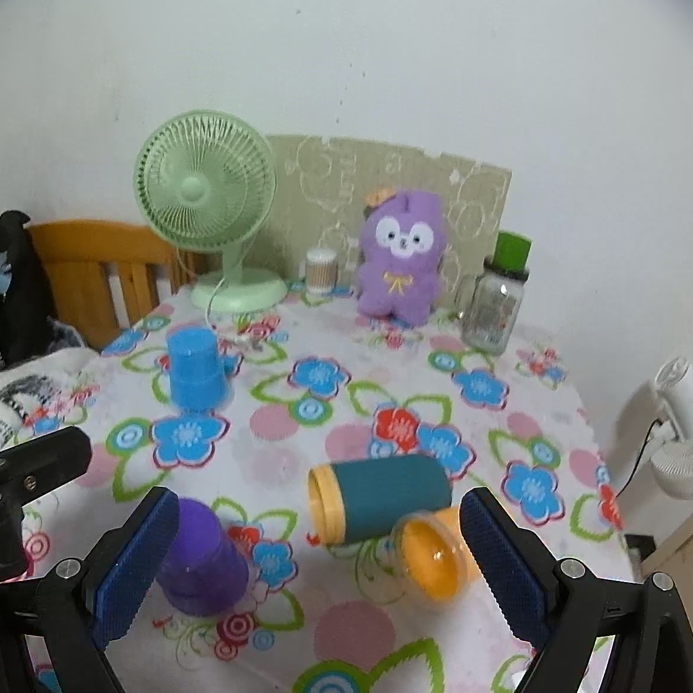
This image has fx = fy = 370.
<question>Answer down or up: on screen, which way is the green desk fan located at 204,173 from the blue cup located at 198,376?</question>
<answer>up</answer>
<question>With fingers that open to 5in, is the blue cup located at 198,376 too wide for the gripper to close around it?</question>
<answer>no</answer>
<question>Would a robot that picked up the green desk fan located at 204,173 and carried it to the purple ribbed plastic cup located at 204,574 need to move it farther from the camera or closer to the camera?</question>
<answer>closer</answer>
<question>The green desk fan located at 204,173 remains still. In the picture, must the purple ribbed plastic cup located at 204,574 travel down or up to get to it?</question>
<answer>up</answer>
<question>Would carrying the purple ribbed plastic cup located at 204,574 to the blue cup located at 198,376 move it farther from the camera or closer to the camera?</question>
<answer>farther</answer>
<question>Which way should someone move the blue cup located at 198,376 so it appears centred left-to-right in the photo, with the camera unchanged?</question>
<answer>right</answer>
<question>For the green desk fan located at 204,173 to end up horizontally centred in the image, which way sideways does it need to move?</question>
<answer>right</answer>
